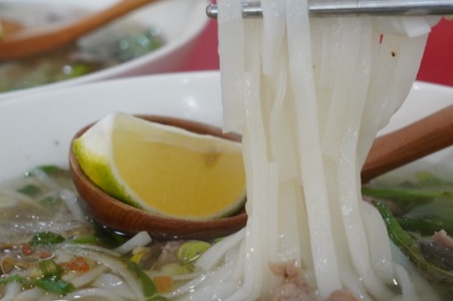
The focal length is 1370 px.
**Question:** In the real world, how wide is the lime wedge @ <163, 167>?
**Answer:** 22 millimeters.

